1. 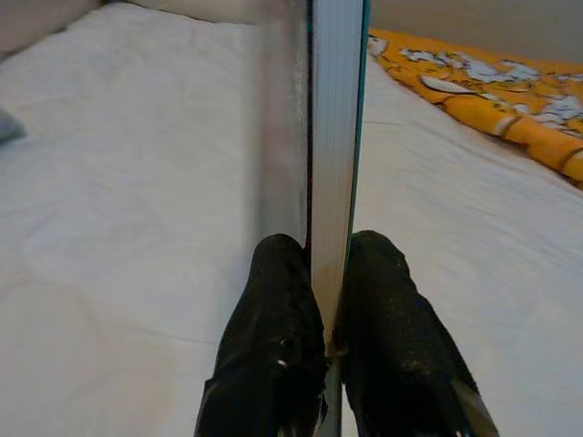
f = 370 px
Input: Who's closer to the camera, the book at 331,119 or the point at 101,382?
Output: Between the book at 331,119 and the point at 101,382, the one closer to the camera is the book at 331,119.
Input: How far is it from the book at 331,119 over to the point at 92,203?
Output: The vector from the book at 331,119 to the point at 92,203 has a length of 15.0 inches.
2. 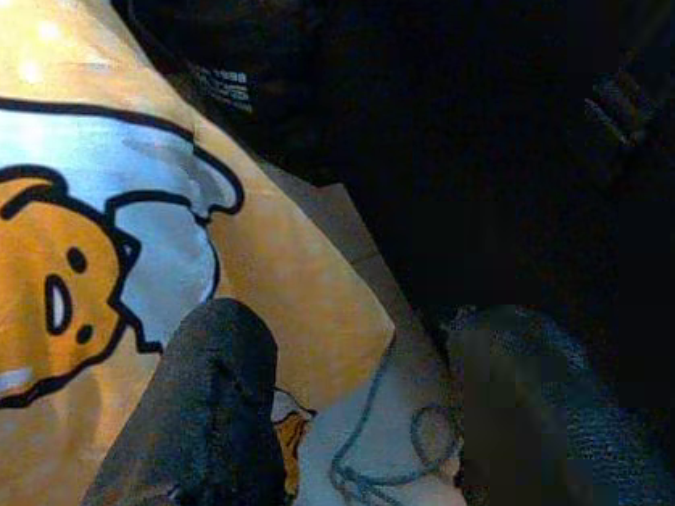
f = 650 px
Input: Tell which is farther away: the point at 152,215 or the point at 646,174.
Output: For the point at 152,215 versus the point at 646,174, the deeper object is the point at 646,174.
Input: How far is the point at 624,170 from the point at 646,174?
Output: The 3D distance between the point at 624,170 and the point at 646,174 comes to 0.8 inches.
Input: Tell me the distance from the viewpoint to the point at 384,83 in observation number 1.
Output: From the lens, the point at 384,83 in observation number 1 is about 33.6 inches away.
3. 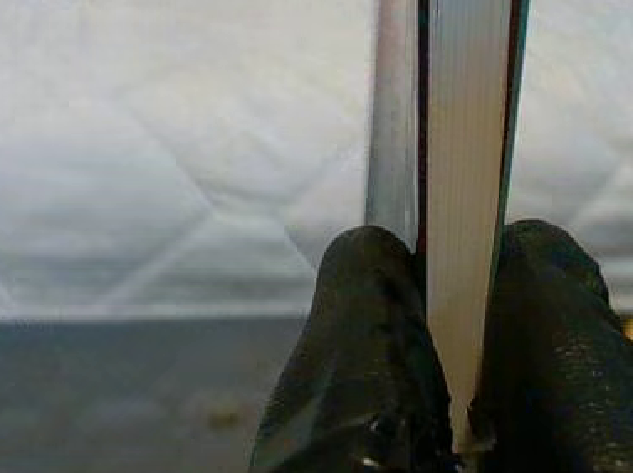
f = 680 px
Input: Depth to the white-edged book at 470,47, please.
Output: The distance between the lens and the white-edged book at 470,47 is 2.5 inches.
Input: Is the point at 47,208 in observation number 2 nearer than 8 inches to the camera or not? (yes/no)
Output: No.
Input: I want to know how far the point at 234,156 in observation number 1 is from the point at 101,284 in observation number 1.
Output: distance from the point at 234,156 in observation number 1 to the point at 101,284 in observation number 1 is roughly 10.1 inches
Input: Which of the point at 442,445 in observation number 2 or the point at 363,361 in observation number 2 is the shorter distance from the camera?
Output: Weighing the point at 442,445 in observation number 2 against the point at 363,361 in observation number 2 for camera distance, the nearer is the point at 363,361 in observation number 2.
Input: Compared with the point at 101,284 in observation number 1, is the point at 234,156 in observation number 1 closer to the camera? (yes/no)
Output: No.
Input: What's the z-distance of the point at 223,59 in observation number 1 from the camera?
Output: The point at 223,59 in observation number 1 appears at a camera distance of 31.1 inches.
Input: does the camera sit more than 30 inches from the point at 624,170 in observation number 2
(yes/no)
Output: No.
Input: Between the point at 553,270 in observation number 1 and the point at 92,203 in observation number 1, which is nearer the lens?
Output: Checking the point at 92,203 in observation number 1 against the point at 553,270 in observation number 1, the one with less depth is the point at 92,203 in observation number 1.
